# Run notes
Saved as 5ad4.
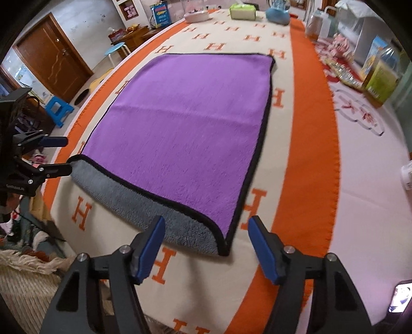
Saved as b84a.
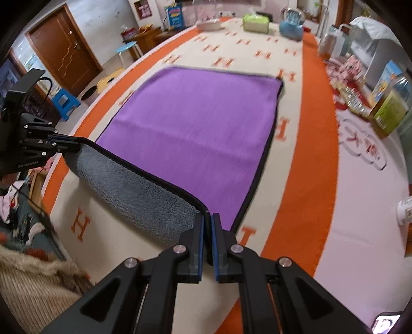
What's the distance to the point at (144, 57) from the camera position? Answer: about 15 inches
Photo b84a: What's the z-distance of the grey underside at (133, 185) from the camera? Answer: about 6 inches
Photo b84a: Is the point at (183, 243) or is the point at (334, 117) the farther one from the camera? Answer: the point at (334, 117)
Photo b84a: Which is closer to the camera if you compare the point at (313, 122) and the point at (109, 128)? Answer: the point at (313, 122)
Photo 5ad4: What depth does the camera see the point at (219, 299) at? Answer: about 5 inches
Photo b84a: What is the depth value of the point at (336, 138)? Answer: about 8 inches
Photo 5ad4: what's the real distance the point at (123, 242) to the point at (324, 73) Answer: about 19 inches
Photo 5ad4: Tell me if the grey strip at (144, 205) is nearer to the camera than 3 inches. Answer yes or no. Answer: no
